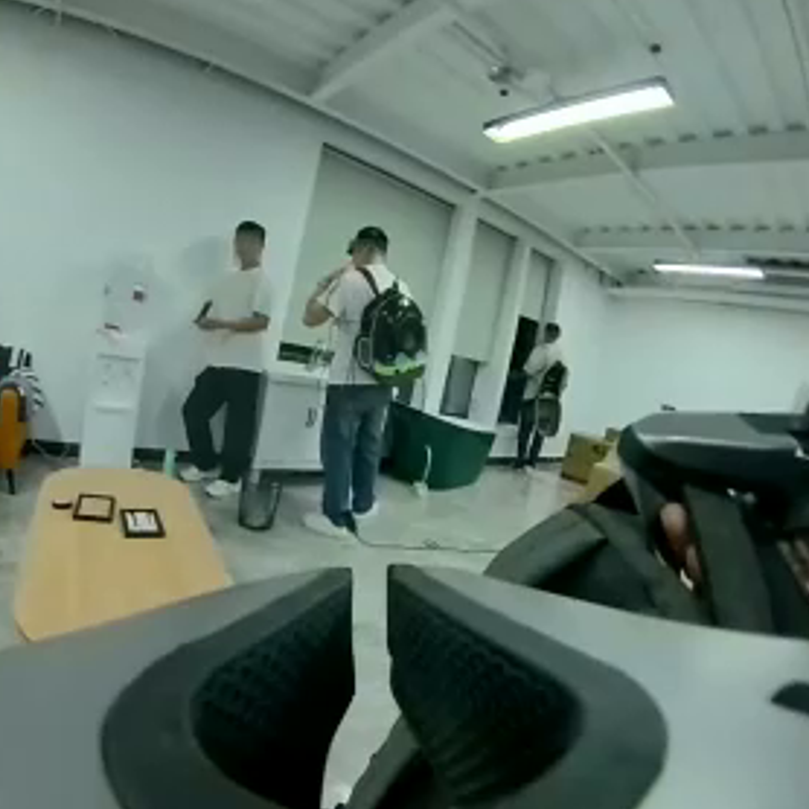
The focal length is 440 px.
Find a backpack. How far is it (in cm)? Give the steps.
Location: (391, 336)
Edges: (387, 385), (394, 284)
Apparent span = sqrt((394 - 387)^2 + (385 - 284)^2) = 101 px
True span ≈ 44.1 cm
Distance from the camera = focal length * true span / apparent span = 440 * 44.1 / 101 = 192.1 cm
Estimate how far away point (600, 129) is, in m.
2.579
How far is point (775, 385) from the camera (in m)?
3.806
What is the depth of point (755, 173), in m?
2.381
